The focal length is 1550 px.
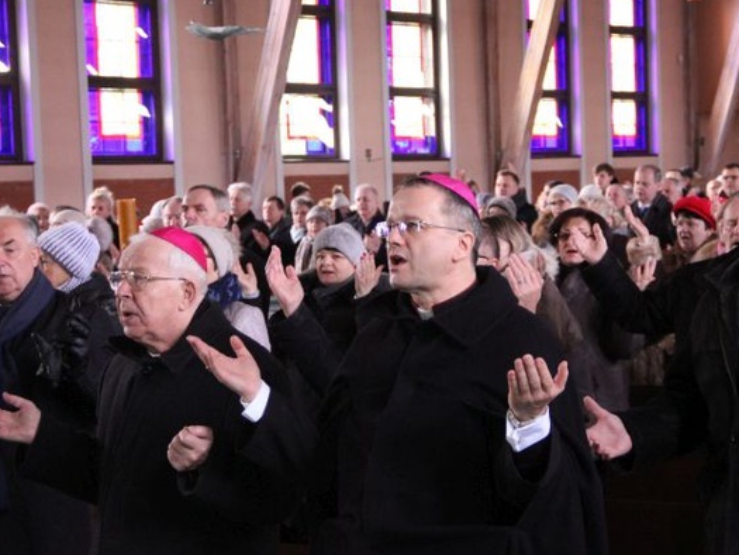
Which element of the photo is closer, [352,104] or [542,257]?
[542,257]

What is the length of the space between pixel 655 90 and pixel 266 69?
26.5 ft

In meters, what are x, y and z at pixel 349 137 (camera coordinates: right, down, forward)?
(-0.22, -1.58, 17.55)

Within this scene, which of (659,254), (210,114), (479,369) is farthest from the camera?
(210,114)

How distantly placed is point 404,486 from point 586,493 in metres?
0.38

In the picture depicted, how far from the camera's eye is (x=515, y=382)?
2.88m

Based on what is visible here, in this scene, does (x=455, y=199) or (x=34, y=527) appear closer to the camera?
(x=455, y=199)

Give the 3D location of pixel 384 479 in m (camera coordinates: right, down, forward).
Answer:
(0.03, 0.42, 3.19)

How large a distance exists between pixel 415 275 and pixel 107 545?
3.41ft

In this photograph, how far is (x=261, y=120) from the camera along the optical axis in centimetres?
1553

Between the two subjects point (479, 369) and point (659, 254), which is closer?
point (479, 369)

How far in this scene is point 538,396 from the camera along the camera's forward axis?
287cm

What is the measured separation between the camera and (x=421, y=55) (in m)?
18.6

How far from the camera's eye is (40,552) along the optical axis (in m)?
4.67

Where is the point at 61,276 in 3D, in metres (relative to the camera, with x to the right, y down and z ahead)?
(-1.07, 0.00, 5.41)

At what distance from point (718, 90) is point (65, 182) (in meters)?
10.2

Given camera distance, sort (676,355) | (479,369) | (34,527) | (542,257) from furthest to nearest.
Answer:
(542,257), (34,527), (676,355), (479,369)

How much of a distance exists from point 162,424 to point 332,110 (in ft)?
46.4

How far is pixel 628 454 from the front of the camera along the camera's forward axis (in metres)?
3.71

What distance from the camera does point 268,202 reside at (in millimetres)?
13024

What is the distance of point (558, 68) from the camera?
20.5 meters

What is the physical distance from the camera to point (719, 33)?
21815 millimetres

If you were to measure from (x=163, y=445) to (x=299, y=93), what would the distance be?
13.8 m
